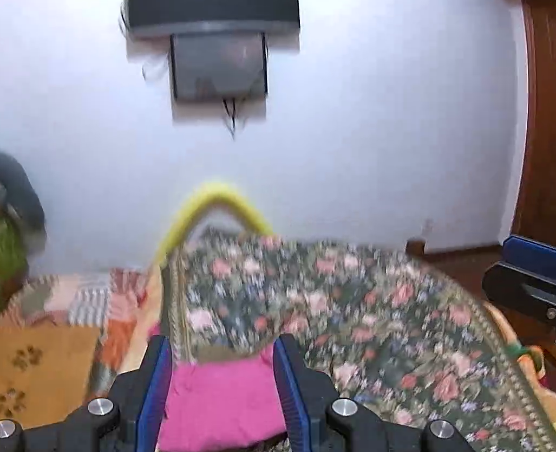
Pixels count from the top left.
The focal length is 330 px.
The distance between the camera and the point at (181, 82) comes out to 4.1 feet.
When the point at (457, 412) and the point at (407, 131) are compared by camera distance, the farther is the point at (407, 131).
Comparing the point at (290, 382) and the point at (82, 152), the more distant object is the point at (82, 152).
The depth of the point at (125, 226) is 4.8 feet.
